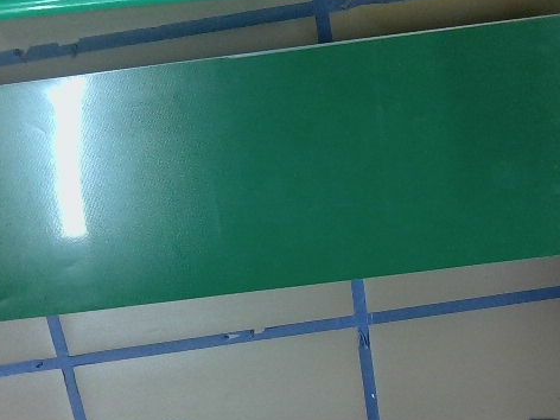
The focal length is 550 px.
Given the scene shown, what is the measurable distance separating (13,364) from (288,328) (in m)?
0.229

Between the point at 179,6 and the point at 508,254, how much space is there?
0.283 metres

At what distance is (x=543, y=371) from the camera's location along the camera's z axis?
0.437 metres

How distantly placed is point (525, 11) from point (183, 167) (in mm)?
263

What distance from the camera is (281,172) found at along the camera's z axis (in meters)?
0.348

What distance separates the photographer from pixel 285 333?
1.456 feet

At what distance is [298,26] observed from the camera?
1.310 ft

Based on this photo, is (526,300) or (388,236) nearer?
(388,236)

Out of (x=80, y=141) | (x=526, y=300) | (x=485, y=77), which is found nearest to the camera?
(x=485, y=77)

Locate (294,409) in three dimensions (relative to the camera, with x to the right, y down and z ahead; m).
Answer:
(0.012, 0.168, 0.456)

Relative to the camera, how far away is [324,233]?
1.154 feet

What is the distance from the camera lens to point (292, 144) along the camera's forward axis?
34.5 centimetres

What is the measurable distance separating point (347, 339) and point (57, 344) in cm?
23.5

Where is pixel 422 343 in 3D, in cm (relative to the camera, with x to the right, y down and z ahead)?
(11.6, 10.9, 43.9)

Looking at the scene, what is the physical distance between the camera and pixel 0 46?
415 millimetres

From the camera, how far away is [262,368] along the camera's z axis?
17.73 inches

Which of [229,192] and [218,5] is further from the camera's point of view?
[218,5]

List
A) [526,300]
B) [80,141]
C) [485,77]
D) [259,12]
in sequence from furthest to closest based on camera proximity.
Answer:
[526,300], [259,12], [80,141], [485,77]

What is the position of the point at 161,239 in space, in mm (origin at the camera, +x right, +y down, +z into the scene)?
(-75, 19, 359)

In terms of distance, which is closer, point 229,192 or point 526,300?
point 229,192

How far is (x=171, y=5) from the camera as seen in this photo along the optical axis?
0.402m

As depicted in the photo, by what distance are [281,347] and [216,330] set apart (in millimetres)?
55

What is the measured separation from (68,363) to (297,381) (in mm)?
188
